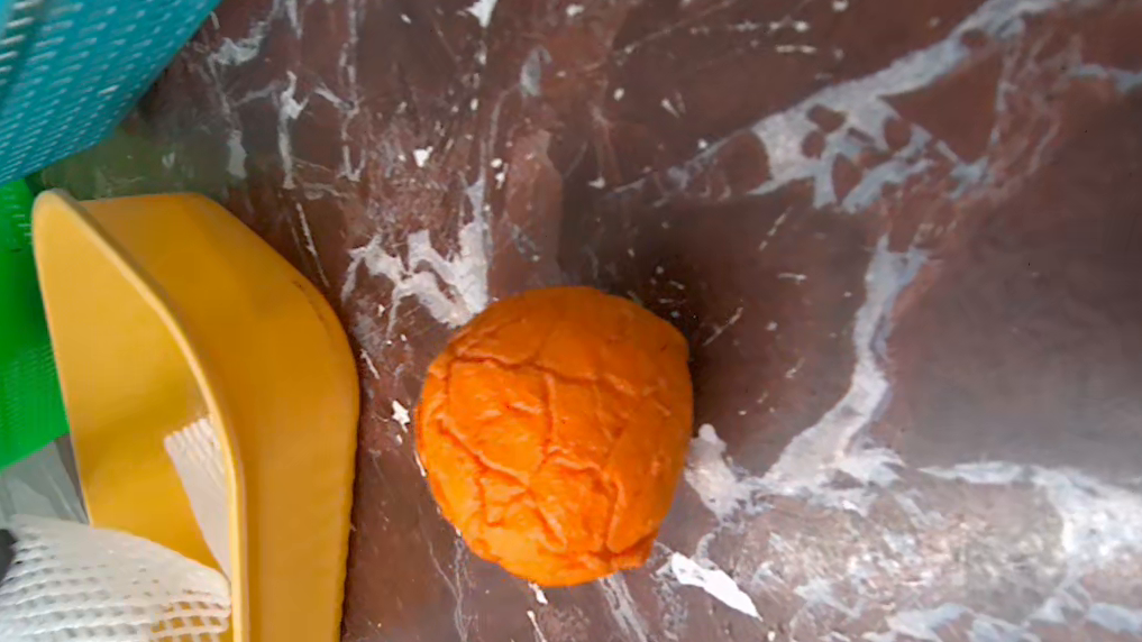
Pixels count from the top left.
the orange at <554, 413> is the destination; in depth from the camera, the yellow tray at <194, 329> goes closer
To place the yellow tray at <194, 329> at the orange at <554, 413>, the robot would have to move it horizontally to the right in the image.
